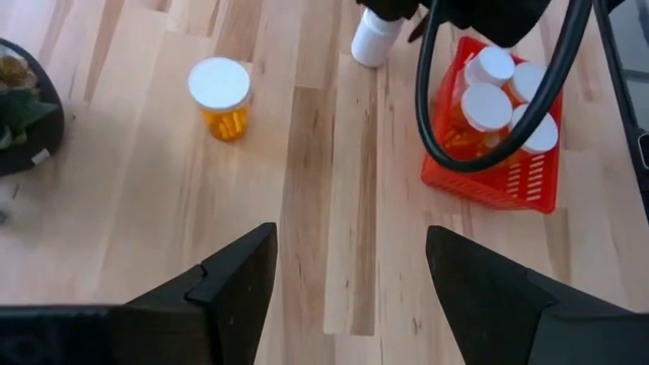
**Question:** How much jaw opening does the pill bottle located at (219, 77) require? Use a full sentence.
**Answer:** The true width of the pill bottle located at (219, 77) is 1.6 in.

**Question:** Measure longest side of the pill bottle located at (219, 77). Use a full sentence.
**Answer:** The longest side of the pill bottle located at (219, 77) is approximately 2.9 in.

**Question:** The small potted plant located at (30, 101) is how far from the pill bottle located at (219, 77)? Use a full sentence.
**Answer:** The segment joining the pill bottle located at (219, 77) and the small potted plant located at (30, 101) has a length of 4.6 in.

